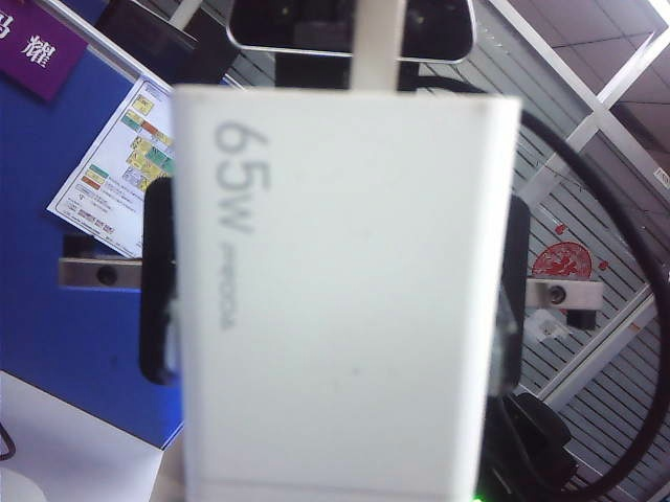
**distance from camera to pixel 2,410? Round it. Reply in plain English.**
60cm, roughly.

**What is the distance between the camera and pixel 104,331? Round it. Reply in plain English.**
66cm.

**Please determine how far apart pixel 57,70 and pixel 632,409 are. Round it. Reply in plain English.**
roughly 232cm

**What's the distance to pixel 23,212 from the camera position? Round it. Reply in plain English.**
61cm or so.

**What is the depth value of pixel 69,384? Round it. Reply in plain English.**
Close to 67cm.

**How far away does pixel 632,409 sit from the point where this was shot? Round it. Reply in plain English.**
Close to 203cm.

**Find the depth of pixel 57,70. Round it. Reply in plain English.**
Looks like 55cm.

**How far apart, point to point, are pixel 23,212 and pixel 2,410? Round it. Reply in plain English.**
Looks like 25cm.

